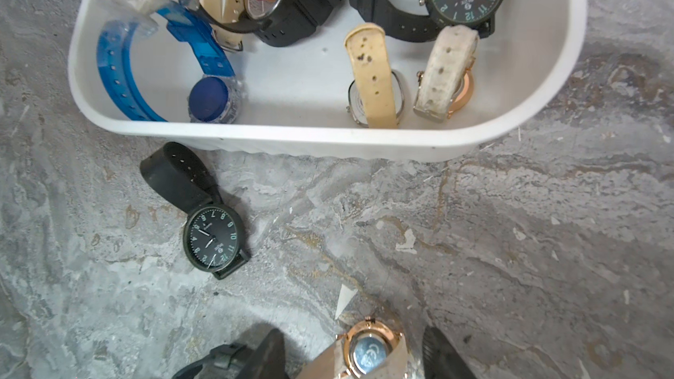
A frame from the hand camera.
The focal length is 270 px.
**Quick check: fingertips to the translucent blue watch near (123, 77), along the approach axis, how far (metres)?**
0.082m more.

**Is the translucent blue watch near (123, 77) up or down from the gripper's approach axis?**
Move up.

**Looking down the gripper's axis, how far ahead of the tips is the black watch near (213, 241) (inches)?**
3.2in.

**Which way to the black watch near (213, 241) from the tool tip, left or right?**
Should be left.

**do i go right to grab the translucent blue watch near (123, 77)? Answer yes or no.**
No.

